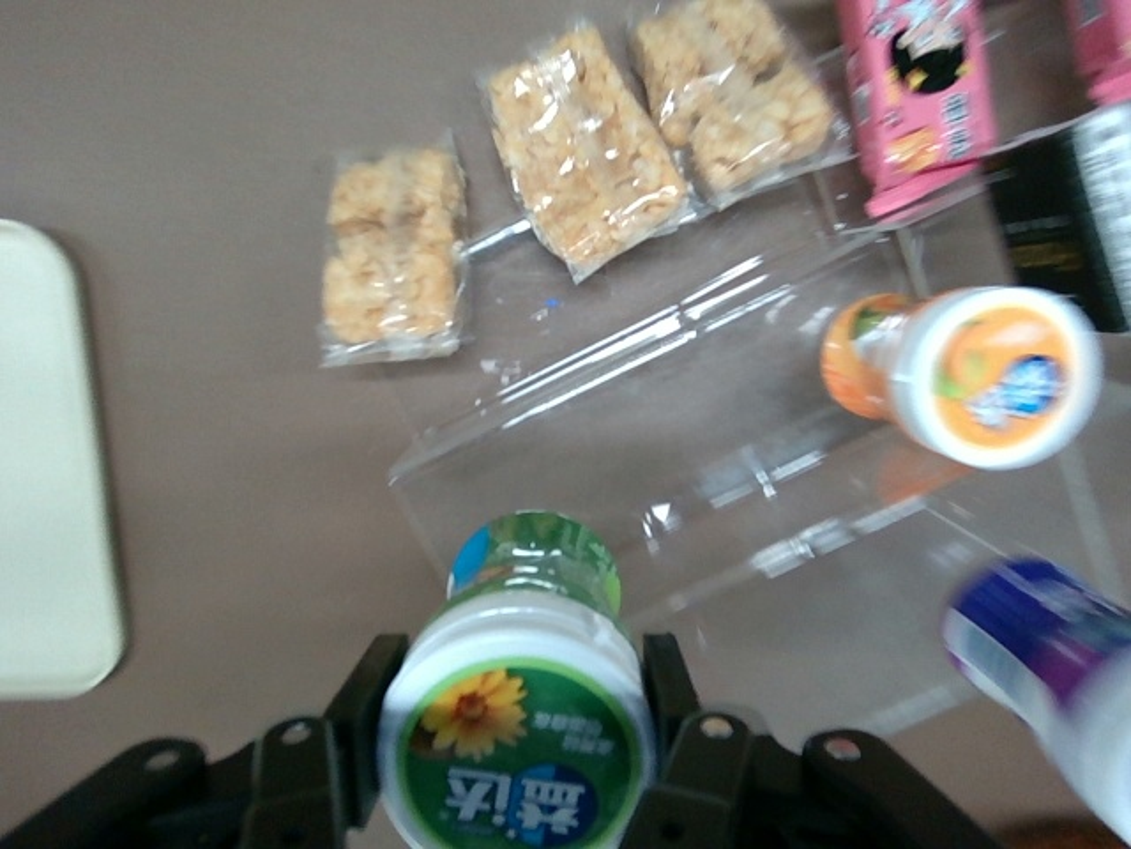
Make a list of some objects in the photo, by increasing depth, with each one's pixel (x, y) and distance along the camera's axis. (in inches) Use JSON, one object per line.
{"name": "orange gum bottle", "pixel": [994, 377], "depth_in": 8.0}
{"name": "black box", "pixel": [1061, 197], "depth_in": 9.1}
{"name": "pink snack package", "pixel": [918, 71], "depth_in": 11.3}
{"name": "clear plastic display stand", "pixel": [804, 558], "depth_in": 15.0}
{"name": "white plastic tray", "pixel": [62, 627], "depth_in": 15.5}

